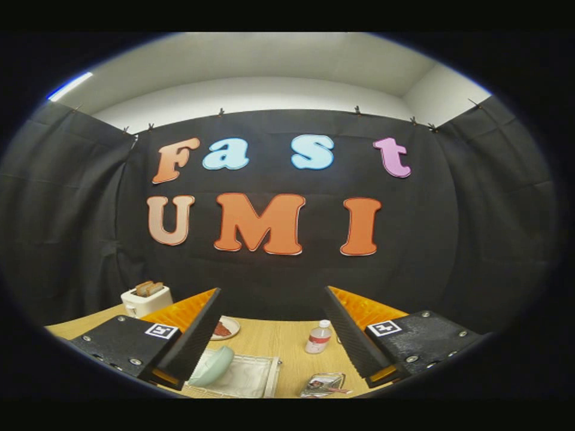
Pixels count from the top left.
how far away is pixel (111, 290) from pixel (136, 275)
Give it in cm. Say it as you would aloud.
twenty centimetres
How much distance separates the camera from pixel (341, 260) in cm? Say it as you would aloud.
seventy-five centimetres
how far is pixel (239, 343) from pixel (278, 229) in real life
Give it in cm. Say it as you would aloud.
fifty-two centimetres
Pixel (332, 96): more than 300 centimetres from the lens or not? Answer yes or no.
no
So which is further, pixel (238, 90) or pixel (136, 275)?
pixel (238, 90)
Which is farther out, pixel (239, 343) or pixel (278, 229)?
pixel (278, 229)
Estimate depth: pixel (111, 290). Give it in cm. Say it as you would aloud.
sixty-five centimetres
